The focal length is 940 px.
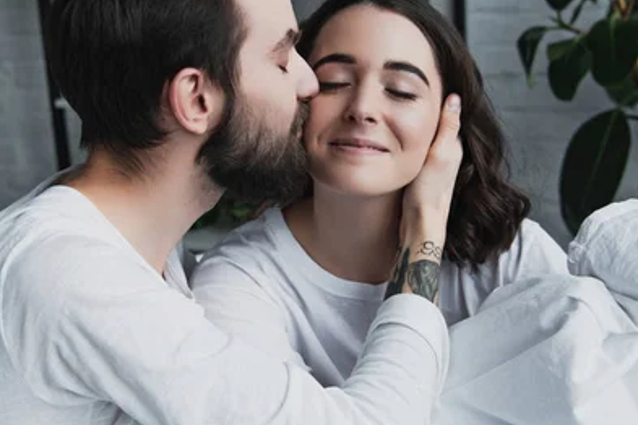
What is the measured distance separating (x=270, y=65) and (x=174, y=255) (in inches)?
12.1

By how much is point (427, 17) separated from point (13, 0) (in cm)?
225

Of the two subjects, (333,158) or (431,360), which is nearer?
(431,360)

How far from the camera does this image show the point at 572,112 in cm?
260

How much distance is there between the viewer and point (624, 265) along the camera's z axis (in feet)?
3.68

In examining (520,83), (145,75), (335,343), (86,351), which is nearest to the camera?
(86,351)

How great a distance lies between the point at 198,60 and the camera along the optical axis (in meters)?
1.12

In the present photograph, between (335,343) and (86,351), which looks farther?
(335,343)

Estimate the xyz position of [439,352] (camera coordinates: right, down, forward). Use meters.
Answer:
(0.14, 0.16, 1.06)

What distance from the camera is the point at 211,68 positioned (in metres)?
1.13

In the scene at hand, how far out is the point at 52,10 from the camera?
1.17 metres

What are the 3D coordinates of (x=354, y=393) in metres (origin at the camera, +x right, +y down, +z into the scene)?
(0.04, 0.19, 0.99)

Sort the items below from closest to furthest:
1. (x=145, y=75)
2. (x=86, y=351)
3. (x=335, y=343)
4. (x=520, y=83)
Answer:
(x=86, y=351), (x=145, y=75), (x=335, y=343), (x=520, y=83)

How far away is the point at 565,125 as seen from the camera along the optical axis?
262 centimetres

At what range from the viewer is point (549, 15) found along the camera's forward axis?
2.54 m

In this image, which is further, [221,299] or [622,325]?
[221,299]

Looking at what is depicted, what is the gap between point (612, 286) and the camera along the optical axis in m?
1.12

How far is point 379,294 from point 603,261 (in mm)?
349

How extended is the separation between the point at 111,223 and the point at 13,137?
2.44m

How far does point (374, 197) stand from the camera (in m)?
1.39

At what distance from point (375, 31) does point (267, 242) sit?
352 millimetres

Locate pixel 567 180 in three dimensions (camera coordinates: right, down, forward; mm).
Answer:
(567, -72, 2165)

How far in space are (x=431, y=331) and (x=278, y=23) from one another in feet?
1.42
